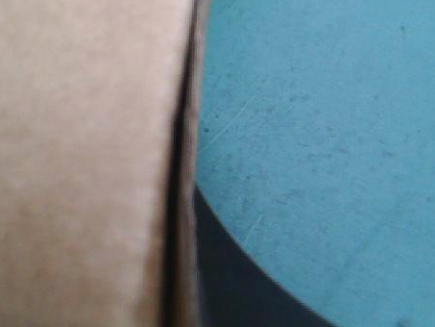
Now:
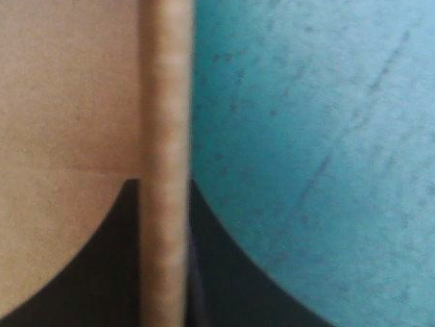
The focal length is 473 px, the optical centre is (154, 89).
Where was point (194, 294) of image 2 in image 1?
on the gripper
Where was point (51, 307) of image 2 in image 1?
on the gripper
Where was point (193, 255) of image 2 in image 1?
on the gripper
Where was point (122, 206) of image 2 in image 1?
on the gripper
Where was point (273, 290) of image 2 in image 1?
on the gripper
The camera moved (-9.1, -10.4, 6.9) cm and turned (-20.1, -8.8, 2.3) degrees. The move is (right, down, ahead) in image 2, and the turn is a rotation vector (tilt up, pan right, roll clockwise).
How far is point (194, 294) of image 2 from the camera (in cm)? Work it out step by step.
In image 1: it moves with the camera, so can't triangulate
Depth by eye ≈ 7.2 cm
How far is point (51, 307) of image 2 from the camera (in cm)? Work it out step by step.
In image 1: it moves with the camera, so can't triangulate
Depth by eye ≈ 6.7 cm
